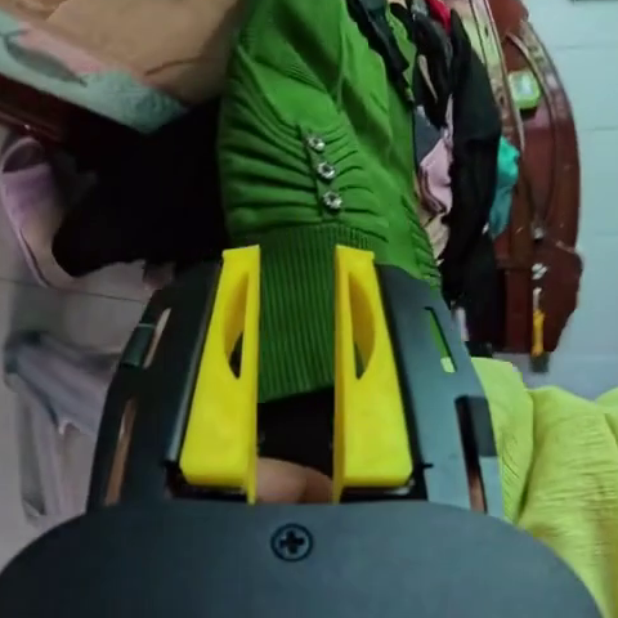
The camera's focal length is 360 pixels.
### Relative to the camera, is pixel 560,303 farther off than pixel 173,39?
(a) No
(b) Yes
b

### is the camera less than 42 centimeters away from pixel 488,159
(a) No
(b) Yes
a

### depth of pixel 147,466
(a) 6.3 centimeters
(b) 13.1 centimeters
a

### Where along the depth axis is pixel 46,471, counting from the camera?
(a) 5.0 centimeters
(b) 50.6 centimeters
(c) 10.8 centimeters
(d) 23.4 centimeters
b

### Pixel 289,97 is how far from the camera?
(a) 29.7 centimeters
(b) 18.4 centimeters
a

### Find the real distance, not the image one, between pixel 488,159 and pixel 560,303.
(a) 99.3 centimeters
(b) 213.7 centimeters
(c) 46.2 centimeters
a

### Is pixel 198,10 more than 17 centimeters from where the picture was taken?
(a) No
(b) Yes
b

### Taking depth into account, what's the distance between pixel 173,39 and pixel 289,97?
(a) 5.4 centimeters
(b) 13.7 centimeters
(c) 8.6 centimeters
(d) 21.7 centimeters
b

